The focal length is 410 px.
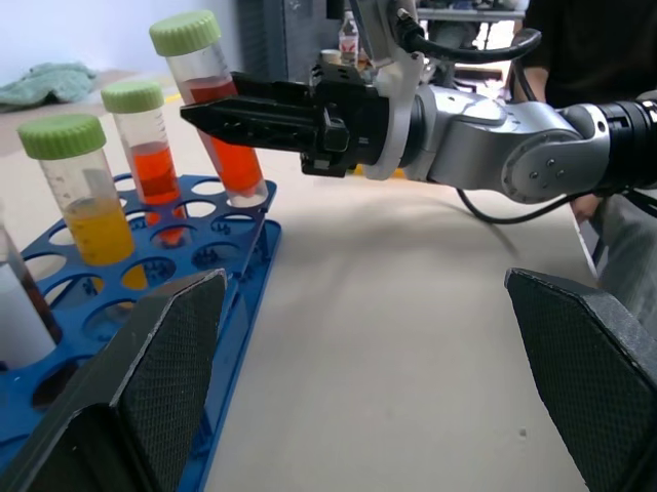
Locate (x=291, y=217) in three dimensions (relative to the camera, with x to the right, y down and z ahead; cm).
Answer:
(-3.2, -2.6, 33.6)

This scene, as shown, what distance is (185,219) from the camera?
253 mm

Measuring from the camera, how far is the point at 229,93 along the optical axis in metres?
0.22

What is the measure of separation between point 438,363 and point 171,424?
171 mm

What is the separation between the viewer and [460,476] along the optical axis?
16.6cm

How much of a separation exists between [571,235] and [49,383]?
1.153ft

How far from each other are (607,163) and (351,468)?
240mm

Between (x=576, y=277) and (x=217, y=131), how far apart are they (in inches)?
9.94

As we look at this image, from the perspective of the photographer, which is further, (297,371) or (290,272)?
(290,272)

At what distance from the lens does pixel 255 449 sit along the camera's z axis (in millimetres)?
176

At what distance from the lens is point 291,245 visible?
304 mm

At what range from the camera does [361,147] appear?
0.24m

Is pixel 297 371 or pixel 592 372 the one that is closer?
pixel 592 372

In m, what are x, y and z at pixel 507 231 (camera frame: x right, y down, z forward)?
(0.144, -0.014, 0.323)

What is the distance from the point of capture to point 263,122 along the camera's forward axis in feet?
0.72

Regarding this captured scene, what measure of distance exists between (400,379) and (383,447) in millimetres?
38

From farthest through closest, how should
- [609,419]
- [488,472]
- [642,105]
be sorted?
1. [642,105]
2. [488,472]
3. [609,419]

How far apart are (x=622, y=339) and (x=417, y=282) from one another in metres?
0.21

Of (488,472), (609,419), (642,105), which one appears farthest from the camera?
(642,105)

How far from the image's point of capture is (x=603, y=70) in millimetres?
874

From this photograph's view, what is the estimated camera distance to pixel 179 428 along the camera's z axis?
7.2 cm

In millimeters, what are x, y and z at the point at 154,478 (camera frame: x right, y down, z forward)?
(-28, 36, 63)

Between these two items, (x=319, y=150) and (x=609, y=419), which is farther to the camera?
(x=319, y=150)
